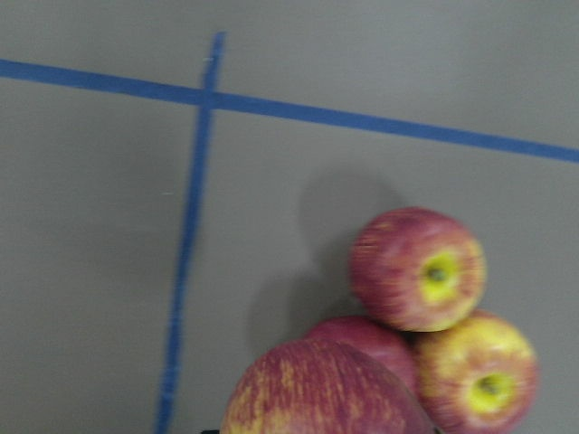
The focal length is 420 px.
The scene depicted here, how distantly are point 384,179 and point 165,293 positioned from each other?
14.6 centimetres

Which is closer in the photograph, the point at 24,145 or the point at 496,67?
the point at 24,145

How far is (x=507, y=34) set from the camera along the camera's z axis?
0.267 m

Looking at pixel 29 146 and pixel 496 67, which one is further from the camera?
pixel 496 67

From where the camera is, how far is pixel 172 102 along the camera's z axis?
23.5cm

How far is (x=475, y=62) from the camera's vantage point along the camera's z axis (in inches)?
10.38

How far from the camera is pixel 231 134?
0.242 m

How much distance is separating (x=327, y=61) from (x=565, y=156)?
0.173 metres

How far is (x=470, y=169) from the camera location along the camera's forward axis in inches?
10.53

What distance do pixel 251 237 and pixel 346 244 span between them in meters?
0.057

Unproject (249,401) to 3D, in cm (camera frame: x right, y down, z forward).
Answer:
(-1.1, 5.1, 11.7)

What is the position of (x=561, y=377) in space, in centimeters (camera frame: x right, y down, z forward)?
(18.8, 10.9, 28.9)

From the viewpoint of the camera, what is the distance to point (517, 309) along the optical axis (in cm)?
28.1

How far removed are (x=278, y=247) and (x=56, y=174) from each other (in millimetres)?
128

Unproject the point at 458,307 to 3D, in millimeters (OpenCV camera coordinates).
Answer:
(88, 46, 220)

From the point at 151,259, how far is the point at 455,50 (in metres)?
0.223

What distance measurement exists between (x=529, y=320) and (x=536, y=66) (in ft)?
0.550

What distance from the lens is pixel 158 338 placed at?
239 millimetres

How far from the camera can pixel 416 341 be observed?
0.232 meters

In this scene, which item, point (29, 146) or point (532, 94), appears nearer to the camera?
point (29, 146)

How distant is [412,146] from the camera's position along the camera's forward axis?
10.20 inches
